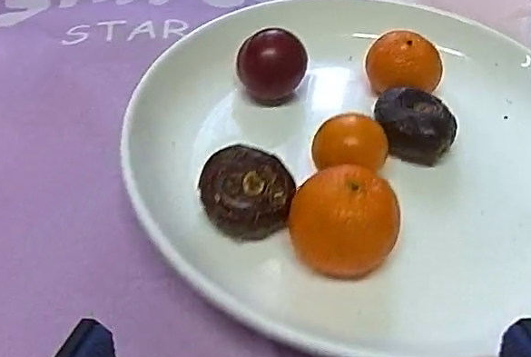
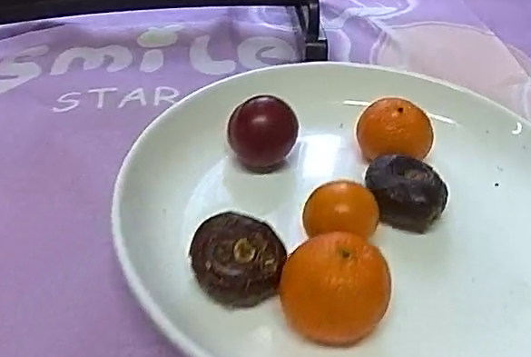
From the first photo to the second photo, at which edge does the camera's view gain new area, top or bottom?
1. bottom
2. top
2

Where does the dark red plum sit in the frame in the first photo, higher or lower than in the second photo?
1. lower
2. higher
2

